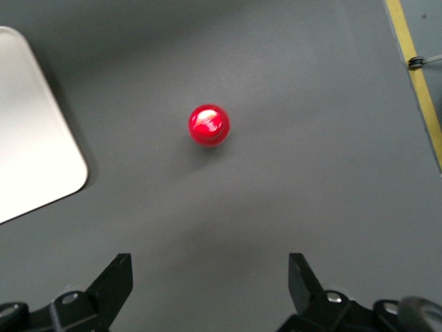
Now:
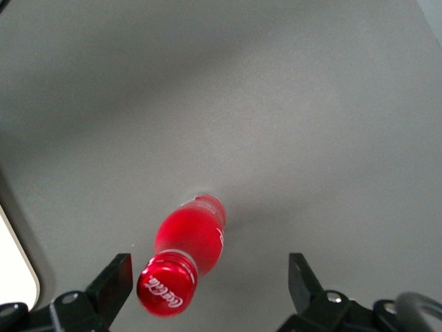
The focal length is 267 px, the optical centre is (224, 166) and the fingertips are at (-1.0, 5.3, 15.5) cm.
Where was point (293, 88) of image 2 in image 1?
[283, 39]
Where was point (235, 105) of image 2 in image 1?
[239, 48]
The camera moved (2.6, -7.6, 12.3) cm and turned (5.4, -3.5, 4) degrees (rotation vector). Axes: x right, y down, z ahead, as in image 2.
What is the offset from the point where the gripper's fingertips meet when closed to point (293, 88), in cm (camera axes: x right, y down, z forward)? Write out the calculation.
Same point in image 1: (283, 39)
Lens distortion: small
With the camera's turn undone = (283, 39) rotated by (-5.4, 3.5, -4) degrees = (290, 63)
Shift in y = 63 - 88 = -25 px
Pixels from centre = 63 - 166 = -103 px
Depth = (focal length * move down - pixels from centre * move ahead) / shift = (267 * (-7.6) - (-103) * 12.3) / (-25) = (-2029.2 - (-1266.9)) / (-25) = -762.3 / (-25) = 30.5 cm
Right of the camera: about 8.0 cm
Down from the camera: about -9.0 cm
Offset = (right, down, depth) - fingertips = (8.0, -9.0, 30.5) - (-1.0, 5.3, 15.5) = (9.0, -14.3, 15.0) cm
Between the fingers? no
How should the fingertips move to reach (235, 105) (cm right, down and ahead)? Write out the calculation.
Same point in image 1: (239, 48)
Lens distortion: small
With the camera's turn undone = (239, 48) rotated by (-5.4, 3.5, -4) degrees = (247, 75)
Shift in y = 75 - 105 = -30 px
Pixels from centre = 75 - 166 = -91 px
Depth = (focal length * move down - pixels from centre * move ahead) / shift = (267 * (-7.6) - (-91) * 12.3) / (-30) = (-2029.2 - (-1119.3)) / (-30) = -909.9 / (-30) = 30.3 cm
Right of the camera = (x - centre x) * depth / focal length = (235 - 224) * 30.3 / 267 = 1.2 cm
Down from the camera = (y - centre y) * depth / focal length = (105 - 166) * 30.3 / 267 = -6.9 cm
Offset = (right, down, depth) - fingertips = (1.2, -6.9, 30.3) - (-1.0, 5.3, 15.5) = (2.2, -12.2, 14.8) cm
Between the fingers? no
